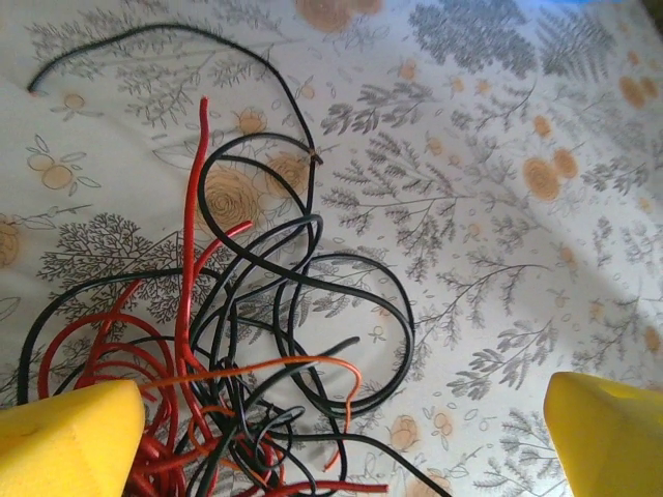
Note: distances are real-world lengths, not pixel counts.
The spot at pixel (551, 28) lies at a distance from the spot at pixel (145, 475) of about 499 mm.
Ranking the spot at pixel (492, 140) and the spot at pixel (606, 114) by depth, the farther comes out as the spot at pixel (606, 114).
From the camera's viewpoint, the farther of the spot at pixel (556, 396) and the spot at pixel (551, 28) is the spot at pixel (551, 28).
